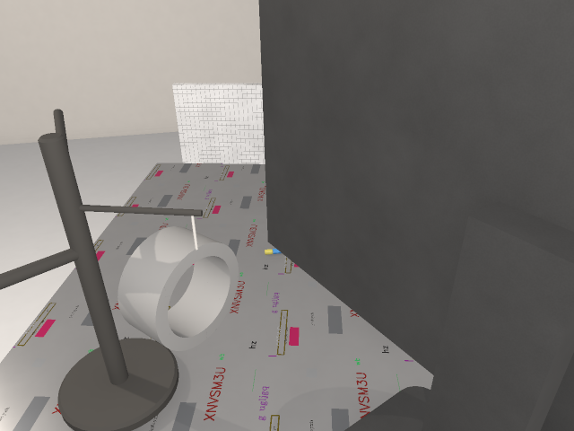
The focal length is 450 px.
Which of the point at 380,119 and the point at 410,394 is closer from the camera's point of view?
the point at 380,119

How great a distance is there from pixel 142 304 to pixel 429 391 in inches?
11.59

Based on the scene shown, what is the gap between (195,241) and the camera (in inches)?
14.42

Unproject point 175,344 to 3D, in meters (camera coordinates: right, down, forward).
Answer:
(-0.096, 0.110, 0.383)

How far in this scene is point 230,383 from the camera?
1.552 ft

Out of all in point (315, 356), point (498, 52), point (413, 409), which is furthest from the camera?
point (315, 356)

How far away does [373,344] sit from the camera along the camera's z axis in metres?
0.52

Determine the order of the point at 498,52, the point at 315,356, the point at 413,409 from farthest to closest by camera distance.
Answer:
the point at 315,356, the point at 413,409, the point at 498,52

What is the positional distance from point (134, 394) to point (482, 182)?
38.4 cm

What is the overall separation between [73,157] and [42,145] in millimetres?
2592

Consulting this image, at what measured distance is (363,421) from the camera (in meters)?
0.42

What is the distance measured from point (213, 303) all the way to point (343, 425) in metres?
0.17

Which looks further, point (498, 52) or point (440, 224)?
point (440, 224)

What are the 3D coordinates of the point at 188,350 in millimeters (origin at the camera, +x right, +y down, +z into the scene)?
(-113, 155, 514)

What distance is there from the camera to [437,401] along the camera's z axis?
276mm

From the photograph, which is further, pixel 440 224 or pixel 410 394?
pixel 410 394

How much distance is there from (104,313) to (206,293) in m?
0.10

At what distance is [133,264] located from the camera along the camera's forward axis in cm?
37.3

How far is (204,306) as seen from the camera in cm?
43.3

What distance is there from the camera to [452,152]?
245mm

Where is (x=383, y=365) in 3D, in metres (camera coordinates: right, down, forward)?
(0.106, 0.165, 0.493)

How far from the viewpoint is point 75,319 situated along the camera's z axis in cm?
56.1

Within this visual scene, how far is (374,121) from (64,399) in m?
0.40
